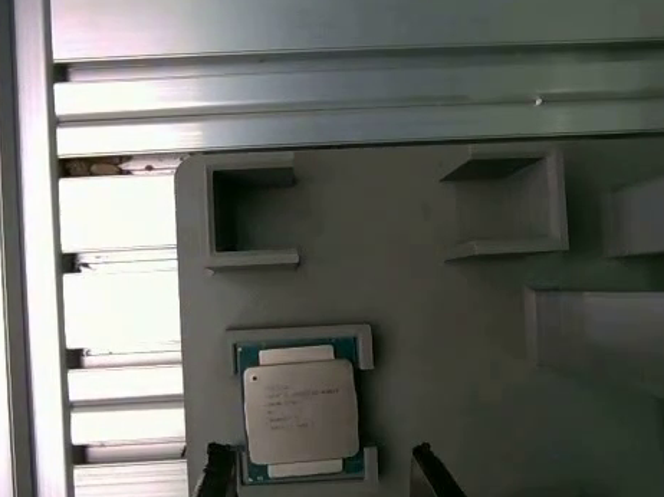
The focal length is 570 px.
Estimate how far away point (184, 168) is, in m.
0.232
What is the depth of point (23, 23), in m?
0.236
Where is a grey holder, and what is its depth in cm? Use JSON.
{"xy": [510, 194], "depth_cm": 22.7}
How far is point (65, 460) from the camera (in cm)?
23.4
